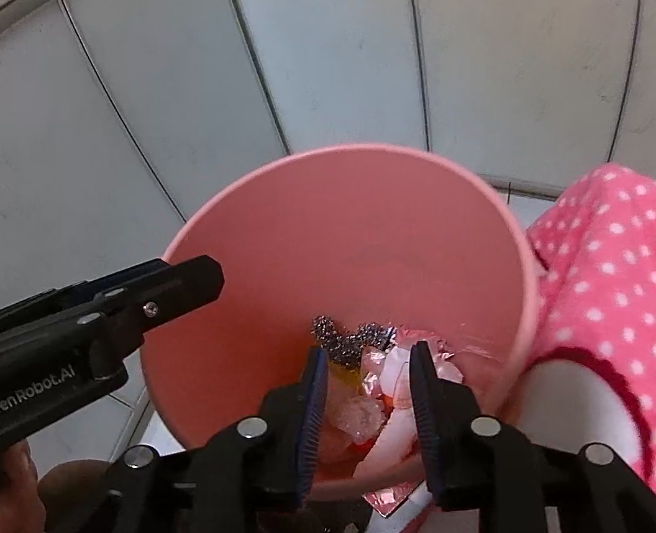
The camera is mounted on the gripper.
(1) Distance of point (358, 193) from the lens?
Solution: 27.7 centimeters
(2) What's the camera depth reading for the pink bin seen at (341, 233)?
Solution: 30.3 centimeters
(3) How far away from the viewer does point (647, 91) sit?
Solution: 44.3 centimeters
(4) which is nearer, point (479, 43) or point (253, 62)
Solution: point (479, 43)
